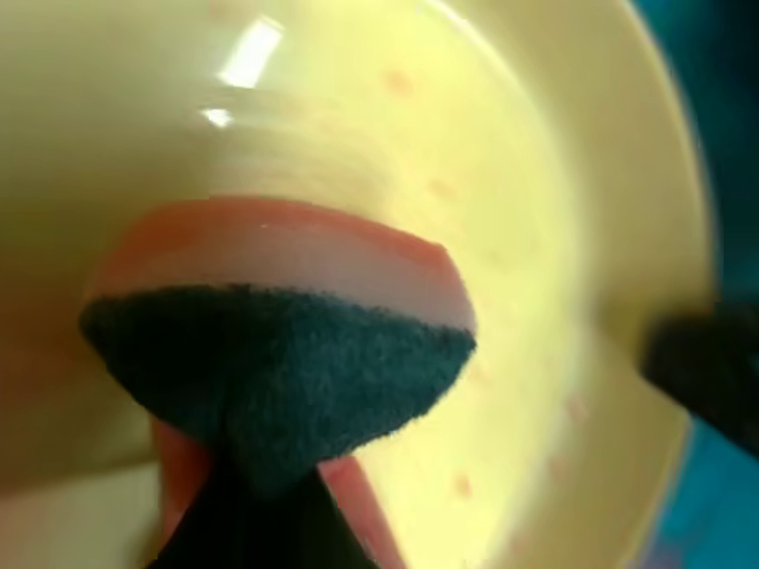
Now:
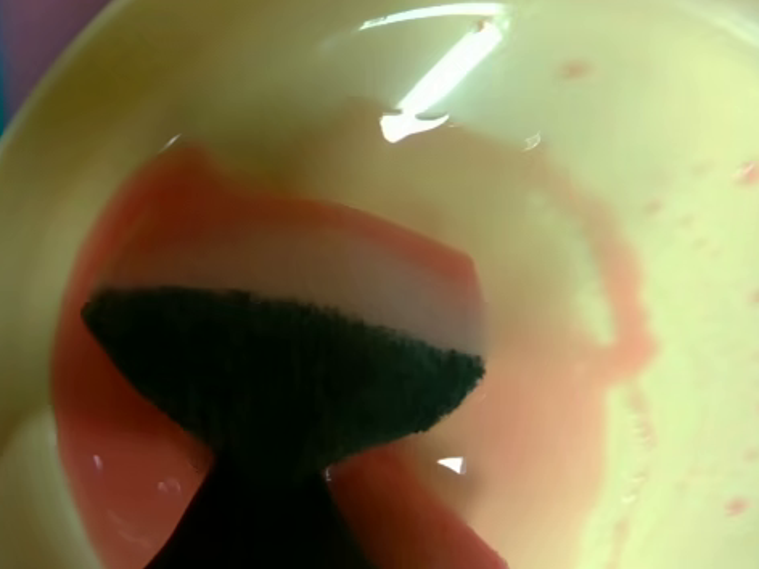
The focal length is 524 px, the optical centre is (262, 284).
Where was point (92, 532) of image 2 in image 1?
out of view
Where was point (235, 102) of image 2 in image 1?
out of view
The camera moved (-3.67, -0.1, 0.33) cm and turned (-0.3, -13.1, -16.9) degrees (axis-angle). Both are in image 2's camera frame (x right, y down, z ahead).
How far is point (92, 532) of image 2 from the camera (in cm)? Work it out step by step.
Same point in image 1: out of view, so can't triangulate
Depth by eye ≈ 10.8 cm
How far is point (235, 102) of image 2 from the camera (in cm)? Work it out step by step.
Same point in image 1: out of view, so can't triangulate
Depth by eye ≈ 8.6 cm
